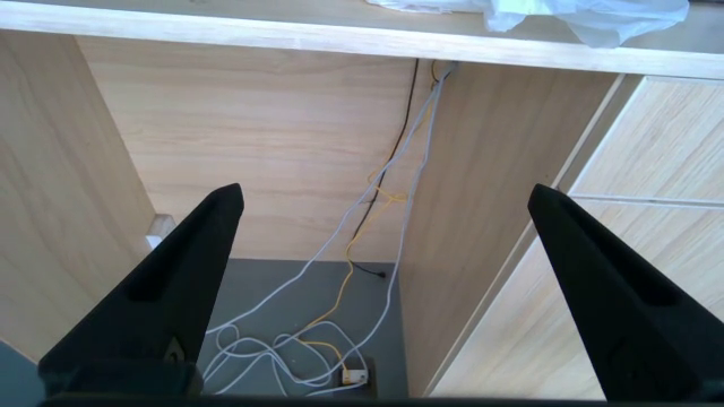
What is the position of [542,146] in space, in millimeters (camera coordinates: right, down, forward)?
(194, -75, 416)

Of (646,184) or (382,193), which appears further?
(382,193)

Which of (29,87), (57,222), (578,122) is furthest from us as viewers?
(57,222)

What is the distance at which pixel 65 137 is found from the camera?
0.72 metres

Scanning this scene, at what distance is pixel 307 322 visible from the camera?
1.11 m

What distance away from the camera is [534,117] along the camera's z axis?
44.0 cm

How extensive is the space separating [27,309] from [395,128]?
79.0 cm

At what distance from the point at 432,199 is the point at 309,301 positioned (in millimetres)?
527

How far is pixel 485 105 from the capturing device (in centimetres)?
58.4

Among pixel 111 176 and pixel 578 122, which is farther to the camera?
pixel 111 176

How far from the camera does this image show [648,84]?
0.28 meters

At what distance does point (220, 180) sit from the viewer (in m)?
1.00

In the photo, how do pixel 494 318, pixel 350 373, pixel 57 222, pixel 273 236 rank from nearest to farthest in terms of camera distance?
pixel 494 318
pixel 57 222
pixel 350 373
pixel 273 236

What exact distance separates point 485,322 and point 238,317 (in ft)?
2.58

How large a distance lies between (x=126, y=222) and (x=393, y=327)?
0.76m

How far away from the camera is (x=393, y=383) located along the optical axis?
3.377ft

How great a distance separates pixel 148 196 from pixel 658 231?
3.581 ft

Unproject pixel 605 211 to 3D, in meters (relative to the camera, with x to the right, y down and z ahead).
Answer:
(0.245, -0.003, 0.388)

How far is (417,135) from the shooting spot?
87.1 centimetres

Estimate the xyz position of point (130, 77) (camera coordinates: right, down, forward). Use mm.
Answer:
(-487, -288, 791)

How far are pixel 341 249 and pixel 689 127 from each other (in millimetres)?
966

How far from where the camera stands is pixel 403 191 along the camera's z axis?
1.02 m
